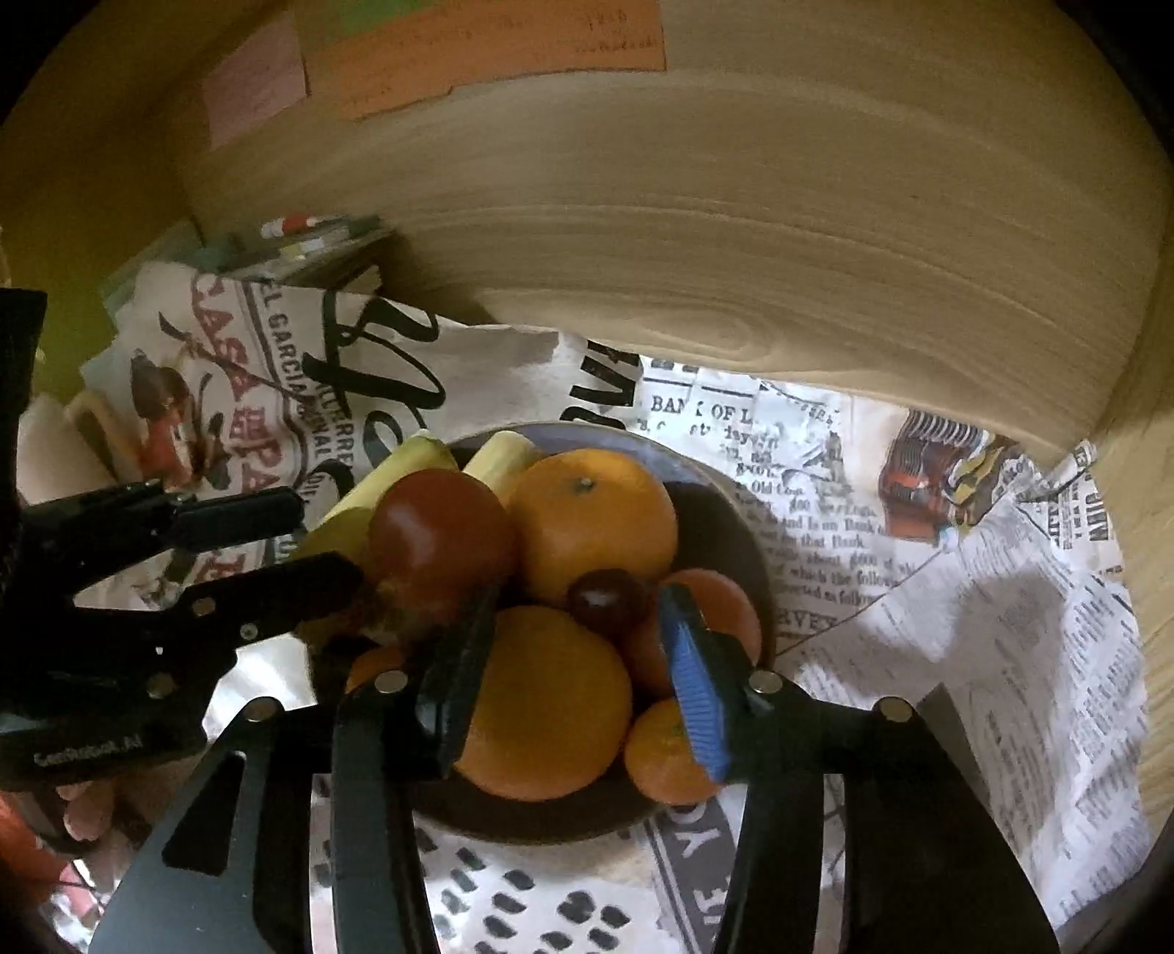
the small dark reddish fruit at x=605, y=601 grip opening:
23 millimeters
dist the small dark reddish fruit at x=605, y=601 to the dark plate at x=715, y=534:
79 millimeters
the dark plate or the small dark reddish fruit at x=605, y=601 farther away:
The dark plate
